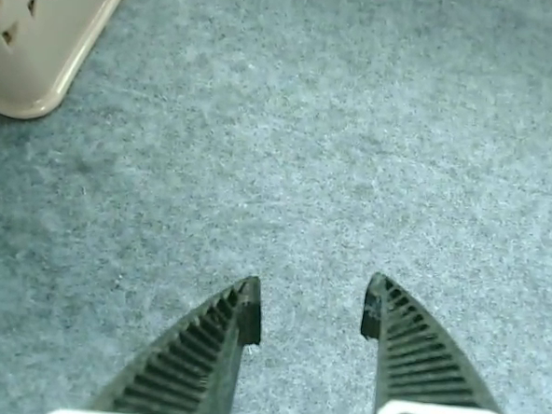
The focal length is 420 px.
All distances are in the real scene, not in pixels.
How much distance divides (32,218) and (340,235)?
5.80 inches

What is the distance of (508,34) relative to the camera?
0.987ft

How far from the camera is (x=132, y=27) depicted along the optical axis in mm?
242

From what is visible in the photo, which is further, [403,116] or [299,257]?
[403,116]

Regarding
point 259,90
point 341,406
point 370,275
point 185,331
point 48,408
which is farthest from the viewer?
point 259,90

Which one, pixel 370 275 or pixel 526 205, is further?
pixel 526 205

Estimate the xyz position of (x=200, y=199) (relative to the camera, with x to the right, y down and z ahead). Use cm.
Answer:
(-3.8, -0.4, 21.4)

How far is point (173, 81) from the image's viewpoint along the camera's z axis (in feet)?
0.77

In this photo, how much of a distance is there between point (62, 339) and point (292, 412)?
0.10 m

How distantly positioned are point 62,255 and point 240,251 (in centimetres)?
7.9

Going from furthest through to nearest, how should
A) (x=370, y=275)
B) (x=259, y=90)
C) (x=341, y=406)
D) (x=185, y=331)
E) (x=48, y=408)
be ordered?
(x=259, y=90), (x=370, y=275), (x=341, y=406), (x=48, y=408), (x=185, y=331)

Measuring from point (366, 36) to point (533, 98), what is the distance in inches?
4.89

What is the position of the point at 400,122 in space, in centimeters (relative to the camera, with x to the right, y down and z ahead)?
(7.6, -5.2, 25.5)

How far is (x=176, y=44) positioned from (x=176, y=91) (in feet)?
0.10

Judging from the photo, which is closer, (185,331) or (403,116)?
(185,331)

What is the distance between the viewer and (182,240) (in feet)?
0.67

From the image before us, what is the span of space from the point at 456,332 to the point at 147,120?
0.640 feet

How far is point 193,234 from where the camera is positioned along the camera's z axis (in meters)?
0.21

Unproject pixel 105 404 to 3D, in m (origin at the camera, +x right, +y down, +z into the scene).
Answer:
(-0.032, 0.037, 0.080)

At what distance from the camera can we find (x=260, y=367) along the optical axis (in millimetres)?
193

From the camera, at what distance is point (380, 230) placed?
0.23m

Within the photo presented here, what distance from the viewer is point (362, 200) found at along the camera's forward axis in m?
0.23

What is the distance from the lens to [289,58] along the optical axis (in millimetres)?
255
